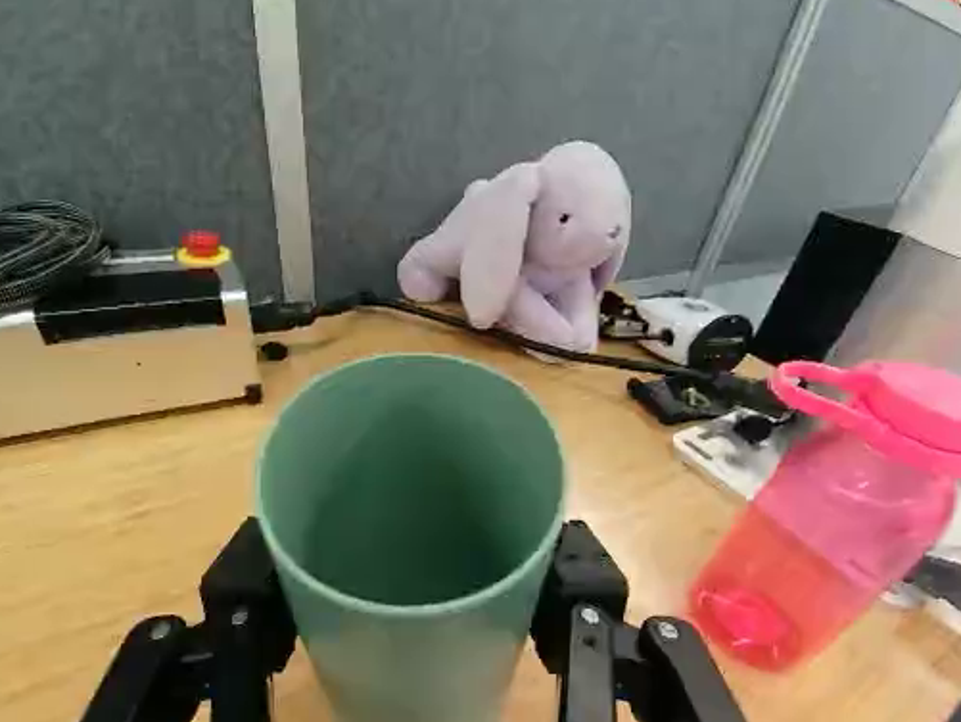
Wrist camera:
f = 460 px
Operator: Coming at the gray partition from the side opposite the pink bottle at (841, 521): is that the left or right in the camera image?
Robot: left
Operator: If the lilac plush rabbit and the red button at (200, 246) swapped places, which one would move rightward in the picture, the lilac plush rabbit or the red button at (200, 246)?
Robot: the red button
Operator: In a top-to-bottom list of what's in the photo, would the red button at (200, 246) be placed ahead of the pink bottle at (841, 521)?
Robot: yes
Operator: Turned a quarter turn counterclockwise, would the pink bottle at (841, 521) sit above the lilac plush rabbit in the picture?
Robot: yes
Operator: From the camera's view, which side of the gray partition should I push, right or left, to slide it toward the red button at (200, 246)?
Robot: left
Operator: If a flash went off at the camera, which object would its light reach first, the pink bottle at (841, 521) or the green cup?
Robot: the green cup
